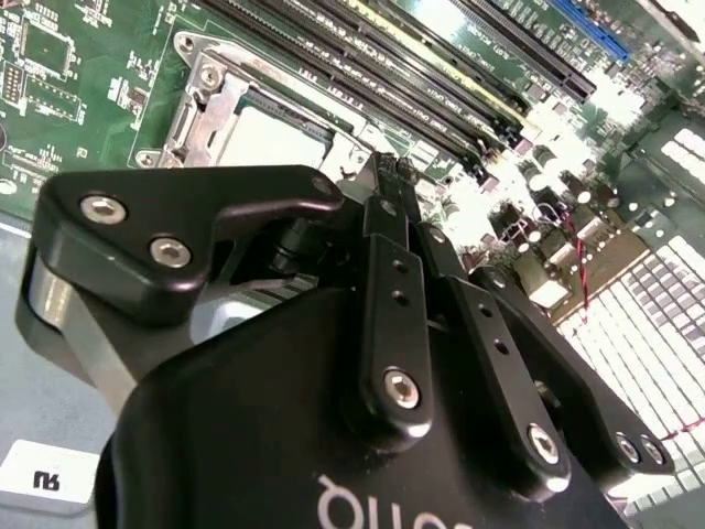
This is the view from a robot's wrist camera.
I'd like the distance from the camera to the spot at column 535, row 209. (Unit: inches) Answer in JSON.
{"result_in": 8.7}
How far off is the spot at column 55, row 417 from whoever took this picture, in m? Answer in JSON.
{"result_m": 0.166}
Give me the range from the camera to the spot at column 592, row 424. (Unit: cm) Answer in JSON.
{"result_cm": 9.4}
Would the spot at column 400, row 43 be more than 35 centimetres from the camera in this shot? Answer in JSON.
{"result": false}
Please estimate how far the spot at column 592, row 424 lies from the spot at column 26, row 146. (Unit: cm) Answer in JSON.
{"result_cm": 23.4}
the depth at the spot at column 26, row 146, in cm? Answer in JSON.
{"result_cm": 19.0}
